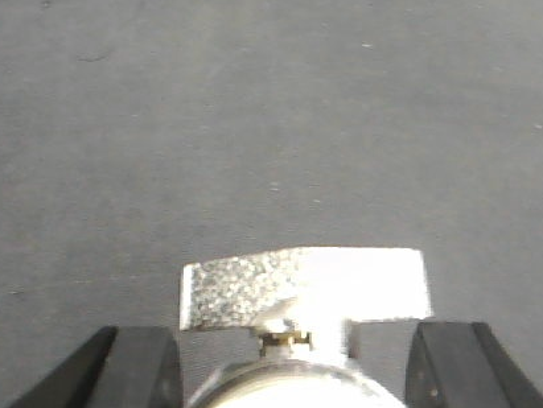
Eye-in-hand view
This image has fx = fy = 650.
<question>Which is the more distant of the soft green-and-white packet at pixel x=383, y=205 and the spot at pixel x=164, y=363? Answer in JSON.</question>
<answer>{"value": null}</answer>
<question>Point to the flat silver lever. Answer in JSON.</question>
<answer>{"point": [303, 287]}</answer>
